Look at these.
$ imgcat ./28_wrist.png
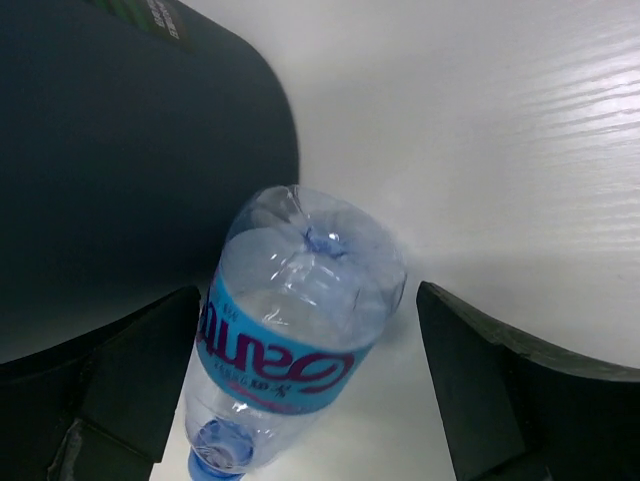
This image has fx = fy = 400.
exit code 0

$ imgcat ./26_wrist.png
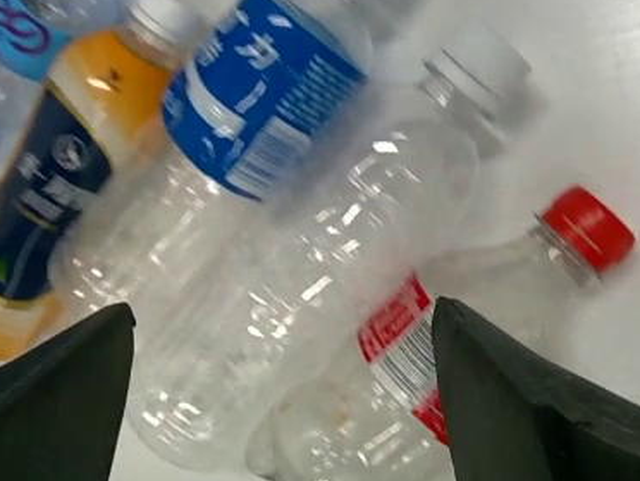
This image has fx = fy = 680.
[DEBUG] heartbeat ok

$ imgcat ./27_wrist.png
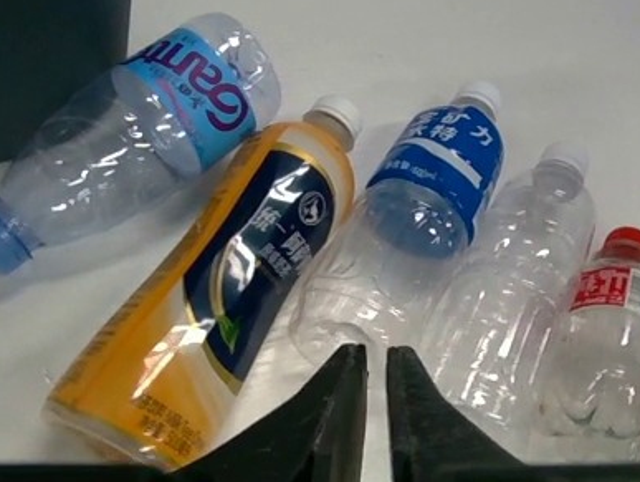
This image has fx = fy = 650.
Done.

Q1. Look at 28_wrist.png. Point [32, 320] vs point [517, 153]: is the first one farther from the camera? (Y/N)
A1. N

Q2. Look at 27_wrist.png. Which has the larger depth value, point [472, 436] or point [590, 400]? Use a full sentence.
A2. Between point [472, 436] and point [590, 400], the greater distance from the camera belongs to point [590, 400].

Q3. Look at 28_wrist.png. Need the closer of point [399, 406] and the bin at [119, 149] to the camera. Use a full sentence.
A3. Checking point [399, 406] against the bin at [119, 149], the one with less depth is the bin at [119, 149].

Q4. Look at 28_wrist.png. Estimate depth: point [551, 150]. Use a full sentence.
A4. The depth at point [551, 150] is 13.3 cm.

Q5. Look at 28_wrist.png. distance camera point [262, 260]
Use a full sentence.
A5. From the lens, point [262, 260] is about 11.8 cm away.

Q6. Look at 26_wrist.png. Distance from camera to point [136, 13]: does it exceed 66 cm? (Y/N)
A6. N

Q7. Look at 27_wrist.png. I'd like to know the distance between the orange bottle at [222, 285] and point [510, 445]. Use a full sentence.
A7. The segment joining the orange bottle at [222, 285] and point [510, 445] has a length of 17.5 cm.

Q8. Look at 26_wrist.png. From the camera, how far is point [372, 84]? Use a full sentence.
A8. In camera coordinates, point [372, 84] has a depth of 29.4 cm.

